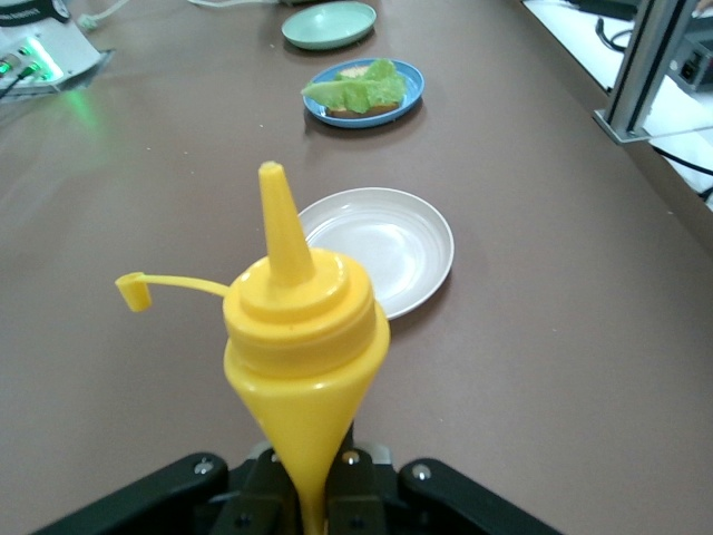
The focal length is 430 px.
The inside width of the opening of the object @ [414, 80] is 18.8 cm.
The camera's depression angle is 49 deg.
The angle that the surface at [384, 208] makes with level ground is 24 deg.
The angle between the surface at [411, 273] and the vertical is 85 deg.
